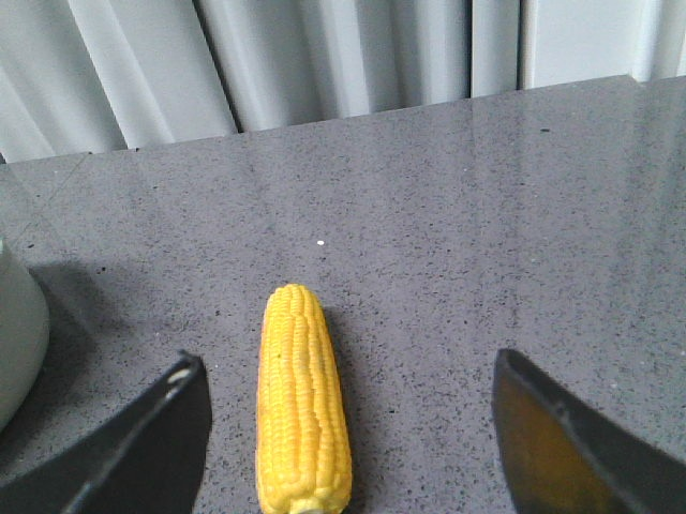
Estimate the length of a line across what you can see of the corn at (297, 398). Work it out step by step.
Actual size ≈ 4.9 cm
Edge pixels: (256, 398), (342, 398)
Size in pixels = 342 − 256 = 86 px
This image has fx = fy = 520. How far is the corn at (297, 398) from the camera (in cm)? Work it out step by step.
Distance from the camera = focal length × actual size ÷ size in pixels = 520 × 4.9 ÷ 86 = 29.6 cm
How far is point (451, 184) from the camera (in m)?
0.51
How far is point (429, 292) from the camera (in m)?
0.40
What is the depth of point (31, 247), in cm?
54.7
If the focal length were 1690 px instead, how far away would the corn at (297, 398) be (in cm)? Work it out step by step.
Distance from the camera = focal length × actual size ÷ size in pixels = 1690 × 4.9 ÷ 86 = 96.3 cm
